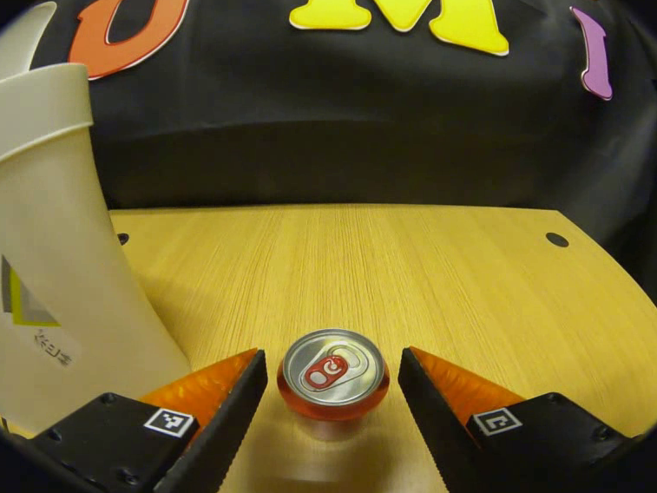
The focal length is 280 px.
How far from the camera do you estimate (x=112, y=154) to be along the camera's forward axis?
1.106ft

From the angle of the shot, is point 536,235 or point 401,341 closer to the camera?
point 401,341

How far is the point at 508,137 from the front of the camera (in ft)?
1.196

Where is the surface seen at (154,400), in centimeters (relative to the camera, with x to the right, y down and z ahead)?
(-7.1, 7.0, 7.8)

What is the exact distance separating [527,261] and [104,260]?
490 mm

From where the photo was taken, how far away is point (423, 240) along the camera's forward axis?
0.395 meters

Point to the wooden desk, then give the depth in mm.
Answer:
(391, 265), 351 mm

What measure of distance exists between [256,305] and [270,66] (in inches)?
13.56

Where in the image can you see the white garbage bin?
[18,265]

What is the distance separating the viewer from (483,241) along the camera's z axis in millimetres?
393

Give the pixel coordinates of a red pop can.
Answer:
[332, 376]

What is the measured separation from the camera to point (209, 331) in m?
0.262

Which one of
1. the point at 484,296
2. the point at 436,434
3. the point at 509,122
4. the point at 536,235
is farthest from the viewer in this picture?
the point at 536,235

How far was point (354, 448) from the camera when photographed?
157mm

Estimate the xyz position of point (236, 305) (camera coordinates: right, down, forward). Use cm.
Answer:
(-10.4, 7.6, 29.5)

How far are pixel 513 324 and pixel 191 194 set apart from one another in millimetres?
519

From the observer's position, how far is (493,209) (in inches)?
18.90

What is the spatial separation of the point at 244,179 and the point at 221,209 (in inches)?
3.35

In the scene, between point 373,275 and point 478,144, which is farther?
point 478,144

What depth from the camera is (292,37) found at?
26.5cm
